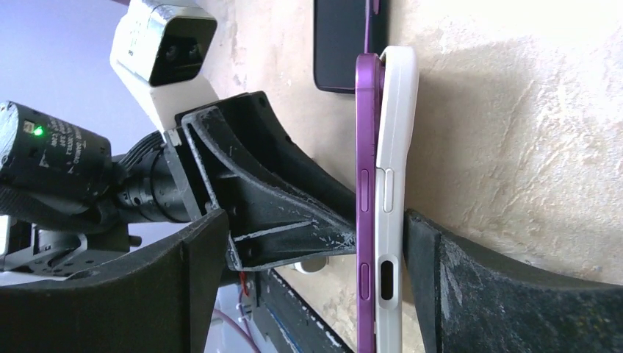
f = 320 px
Operator: how far to the purple phone from the fingertips
Tell me briefly.
Robot: My estimate: 0.065 metres.
